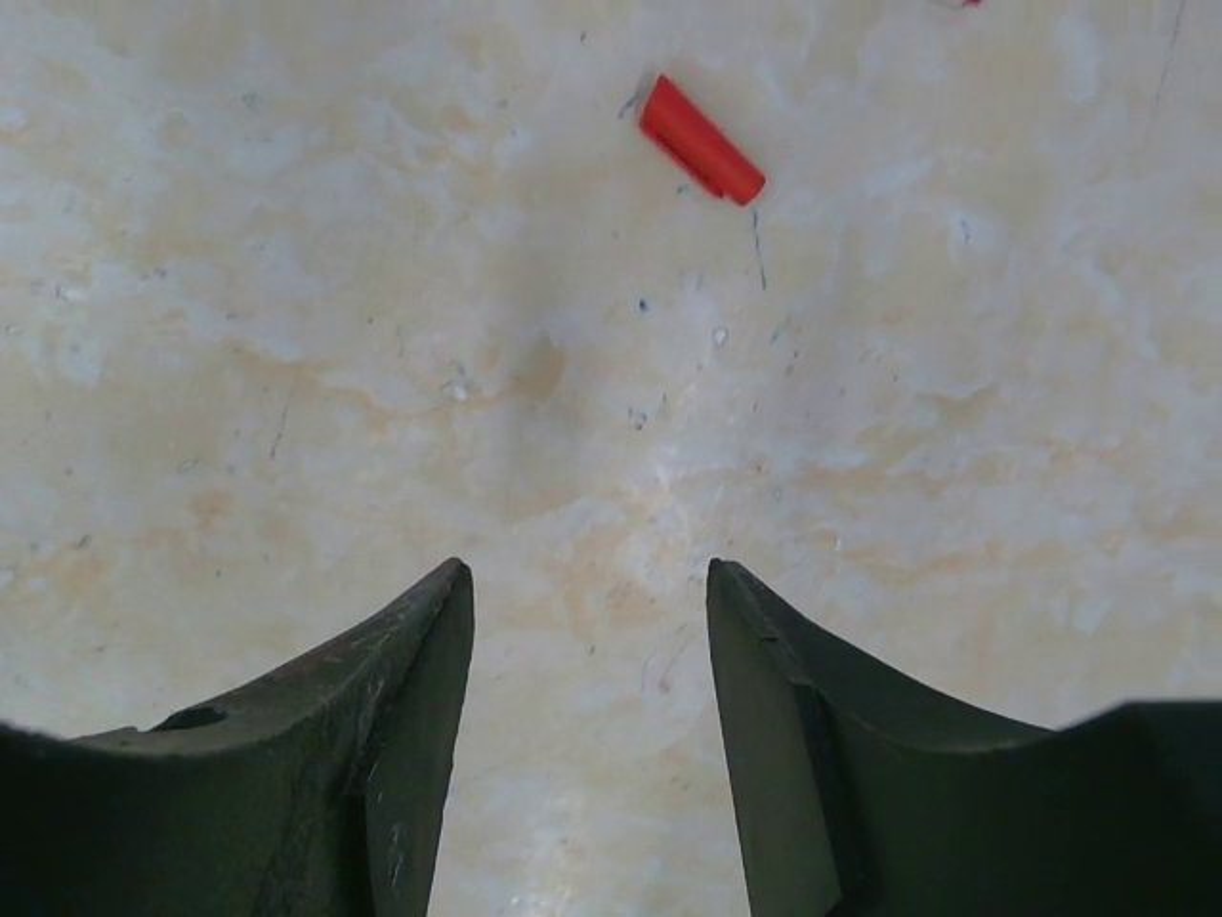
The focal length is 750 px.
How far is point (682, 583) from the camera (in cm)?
25.6
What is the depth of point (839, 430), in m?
0.246
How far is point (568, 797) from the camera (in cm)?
27.7
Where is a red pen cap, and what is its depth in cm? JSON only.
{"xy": [676, 125], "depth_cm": 20.8}
